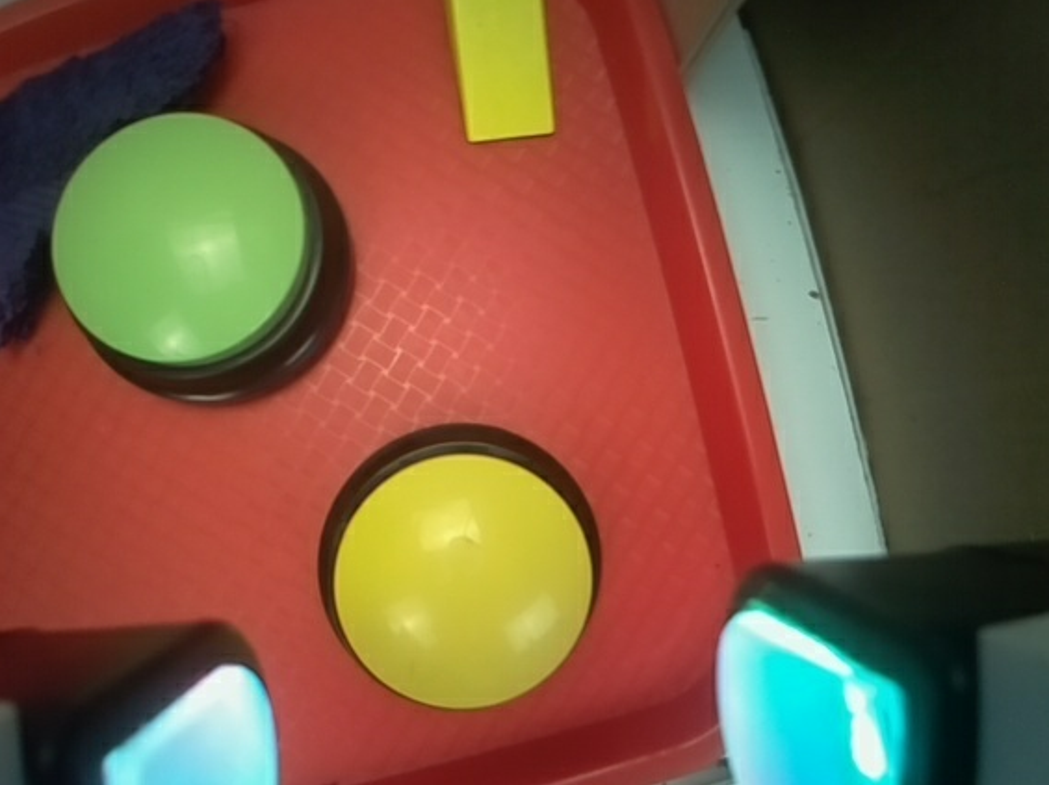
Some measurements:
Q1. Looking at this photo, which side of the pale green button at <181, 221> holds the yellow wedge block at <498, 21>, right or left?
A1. right

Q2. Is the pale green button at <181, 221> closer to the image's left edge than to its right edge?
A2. yes

